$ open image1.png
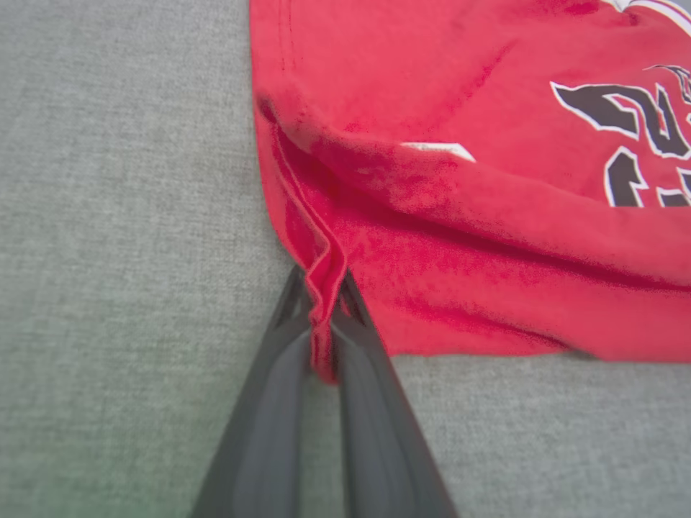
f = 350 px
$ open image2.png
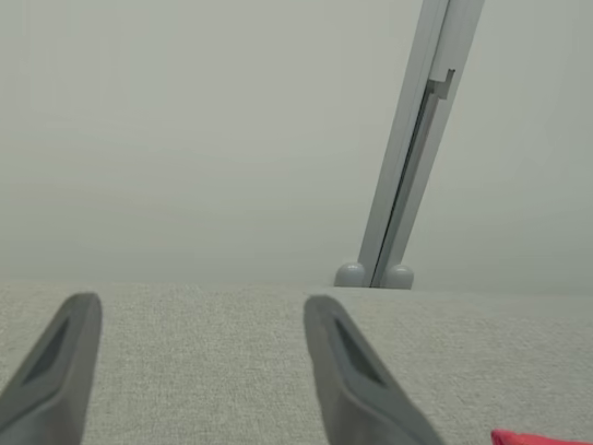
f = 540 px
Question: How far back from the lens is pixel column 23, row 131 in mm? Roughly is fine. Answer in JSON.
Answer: {"answer_mm": 605}

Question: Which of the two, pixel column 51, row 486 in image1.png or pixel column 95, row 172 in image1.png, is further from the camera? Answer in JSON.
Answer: {"answer": "pixel column 95, row 172 in image1.png"}

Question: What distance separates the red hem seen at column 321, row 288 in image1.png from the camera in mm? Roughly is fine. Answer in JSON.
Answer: {"answer_mm": 91}

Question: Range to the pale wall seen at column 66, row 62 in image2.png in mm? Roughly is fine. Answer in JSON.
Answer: {"answer_mm": 585}

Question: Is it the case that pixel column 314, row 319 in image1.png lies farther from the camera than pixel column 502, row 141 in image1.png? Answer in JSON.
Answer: {"answer": false}

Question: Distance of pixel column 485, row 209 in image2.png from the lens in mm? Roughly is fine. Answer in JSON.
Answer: {"answer_mm": 770}

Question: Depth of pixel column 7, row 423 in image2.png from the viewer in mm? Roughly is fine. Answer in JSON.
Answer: {"answer_mm": 66}

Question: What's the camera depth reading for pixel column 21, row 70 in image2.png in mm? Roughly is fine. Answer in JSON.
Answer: {"answer_mm": 578}

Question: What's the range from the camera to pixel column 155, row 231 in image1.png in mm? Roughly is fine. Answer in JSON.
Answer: {"answer_mm": 96}

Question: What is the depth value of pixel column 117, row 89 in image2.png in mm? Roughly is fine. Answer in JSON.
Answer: {"answer_mm": 608}

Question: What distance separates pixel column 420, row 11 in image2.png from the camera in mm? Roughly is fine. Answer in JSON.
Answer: {"answer_mm": 641}

